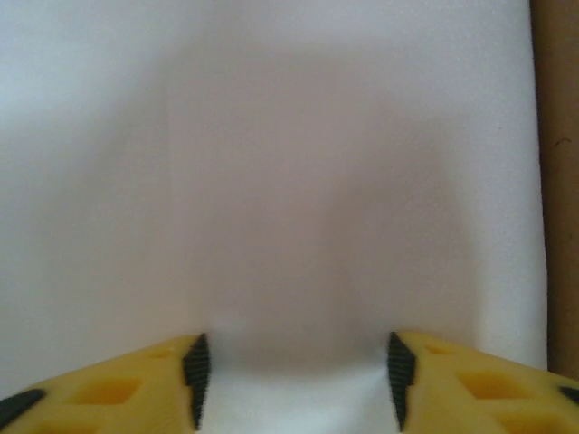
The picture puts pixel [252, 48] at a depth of 3.5 inches.
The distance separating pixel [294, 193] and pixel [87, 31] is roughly 2.7 inches.
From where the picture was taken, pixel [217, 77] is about 3.6 inches away.
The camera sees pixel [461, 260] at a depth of 3.4 inches.
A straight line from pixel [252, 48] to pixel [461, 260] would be 2.9 inches long.
